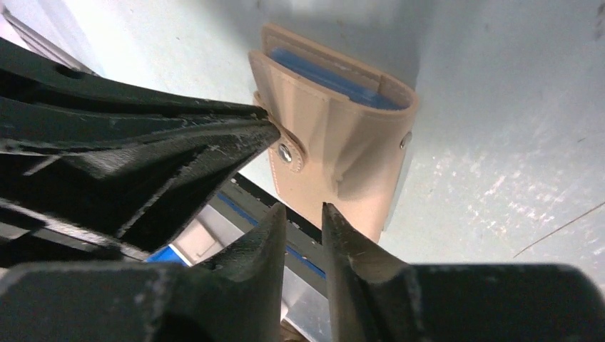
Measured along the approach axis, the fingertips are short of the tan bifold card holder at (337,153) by 0.5 centimetres.
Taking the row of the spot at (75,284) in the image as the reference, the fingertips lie above it.
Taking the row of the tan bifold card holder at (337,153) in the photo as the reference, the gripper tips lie below it.
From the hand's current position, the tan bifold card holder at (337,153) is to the right.
